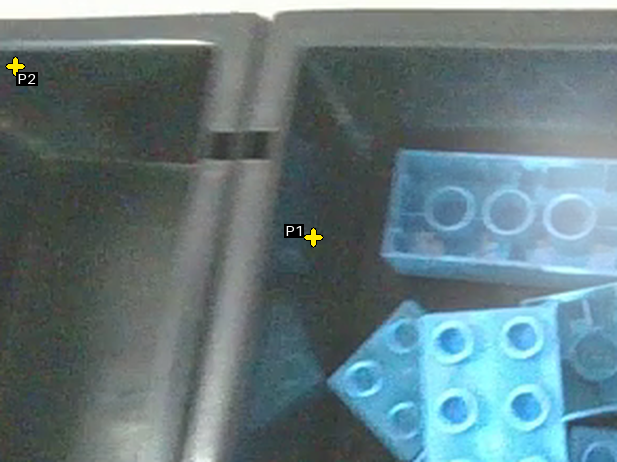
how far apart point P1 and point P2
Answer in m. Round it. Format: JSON {"result_m": 0.10}
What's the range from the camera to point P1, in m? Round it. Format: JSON {"result_m": 0.21}
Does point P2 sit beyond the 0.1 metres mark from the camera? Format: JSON {"result": true}
